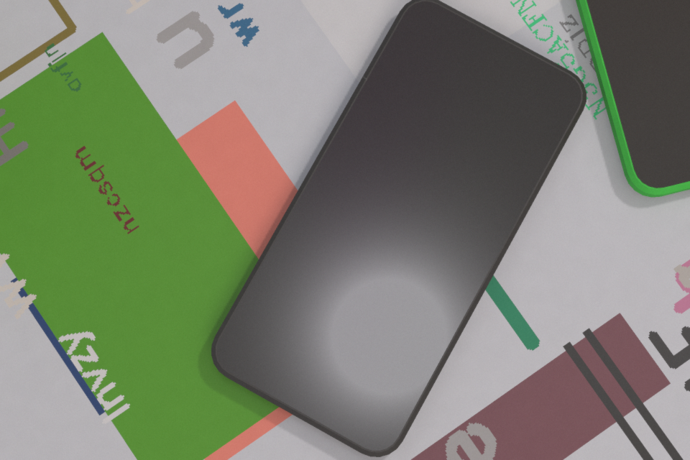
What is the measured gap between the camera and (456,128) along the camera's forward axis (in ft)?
1.552

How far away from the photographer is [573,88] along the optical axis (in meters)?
0.475

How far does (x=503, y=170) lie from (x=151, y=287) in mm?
122

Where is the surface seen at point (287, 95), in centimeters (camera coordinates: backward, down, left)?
(-48.3, -4.5, 1.9)

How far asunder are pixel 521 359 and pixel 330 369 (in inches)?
2.48

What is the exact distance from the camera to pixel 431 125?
1.552ft

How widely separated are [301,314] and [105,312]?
65 millimetres

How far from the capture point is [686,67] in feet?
1.561

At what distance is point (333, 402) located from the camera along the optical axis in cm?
46.1

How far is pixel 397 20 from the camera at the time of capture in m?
0.479

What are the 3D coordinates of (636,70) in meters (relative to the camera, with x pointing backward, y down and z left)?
(-0.476, -0.053, -0.097)

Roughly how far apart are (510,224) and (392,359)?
0.192 feet

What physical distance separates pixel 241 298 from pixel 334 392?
1.68 inches

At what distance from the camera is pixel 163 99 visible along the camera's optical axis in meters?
0.483

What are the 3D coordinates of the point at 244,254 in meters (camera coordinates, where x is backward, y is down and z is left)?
(-0.476, 0.008, 0.033)

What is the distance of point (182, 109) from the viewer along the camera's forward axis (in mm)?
482

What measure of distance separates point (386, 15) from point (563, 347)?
0.126 m

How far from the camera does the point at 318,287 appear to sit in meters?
0.466
